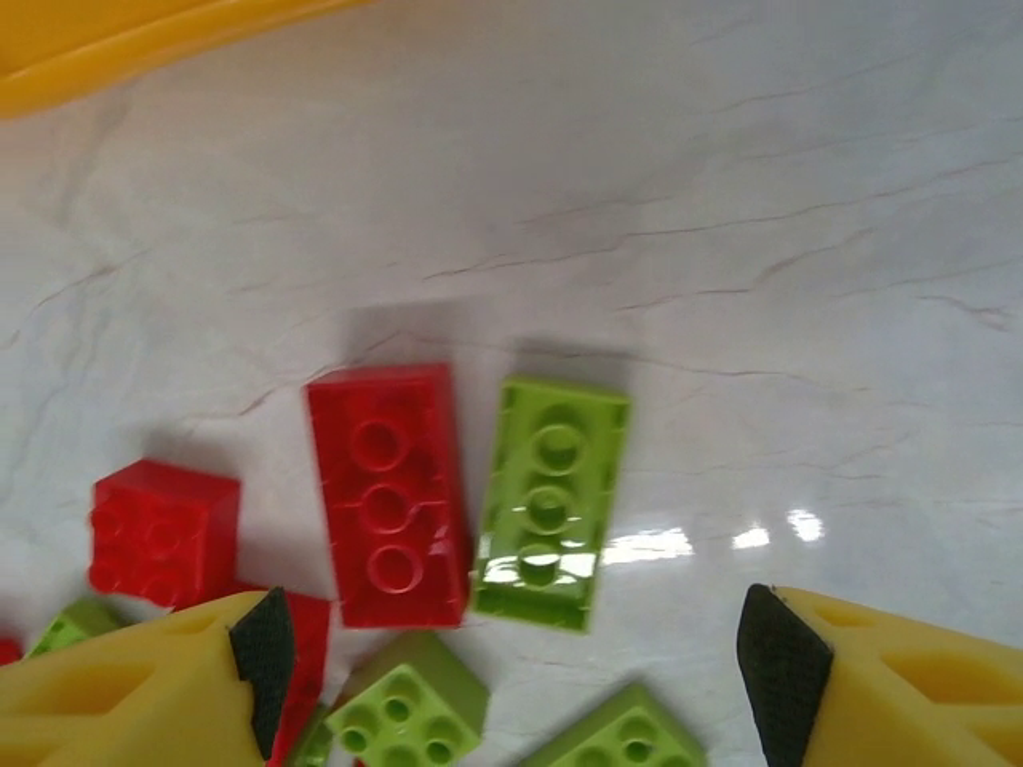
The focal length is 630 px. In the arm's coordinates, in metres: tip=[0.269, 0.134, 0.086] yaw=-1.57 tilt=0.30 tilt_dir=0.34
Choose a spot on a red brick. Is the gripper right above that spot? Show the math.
Red brick: at (389, 492)
Spot straight below the gripper: (538, 480)
Error right in the picture ≈ -0.036 m
Error up in the picture ≈ -0.001 m
Picture right, in the arm's axes = (cos(yaw), sin(yaw)) = (cos(-1.57), sin(-1.57)) = (0.001, -1.000)
Picture up, in the arm's axes = (-sin(yaw), cos(yaw)) = (1.000, 0.001)
Move = error right × picture right + error up × picture up = -0.036 × (0.001, -1.000) + (-0.001) × (1.000, 0.001) = (-0.001, 0.036) m
Goal = tip + move = (0.269, 0.134) + (-0.001, 0.036) = (0.268, 0.170) m
Distance to move = √((-0.001)² + 0.036²) = 0.036 m
Lined up (within 0.02 m)? 0.036 ≥ 0.02, so no
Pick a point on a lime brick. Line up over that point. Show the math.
Lime brick: at (552, 499)
Spot straight below the gripper: (538, 480)
Error right in the picture ≈ 0.003 m
Error up in the picture ≈ -0.006 m
Picture right, in the arm's axes = (cos(yaw), sin(yaw)) = (cos(-1.57), sin(-1.57)) = (0.001, -1.000)
Picture up, in the arm's axes = (-sin(yaw), cos(yaw)) = (1.000, 0.001)
Move = error right × picture right + error up × picture up = 0.003 × (0.001, -1.000) + (-0.006) × (1.000, 0.001) = (-0.006, -0.003) m
Goal = tip + move = (0.269, 0.134) + (-0.006, -0.003) = (0.263, 0.131) m
Distance to move = √((-0.006)² + (-0.003)²) = 0.007 m
Lined up to begin with (within 0.02 m)? 0.007 < 0.02, so yes
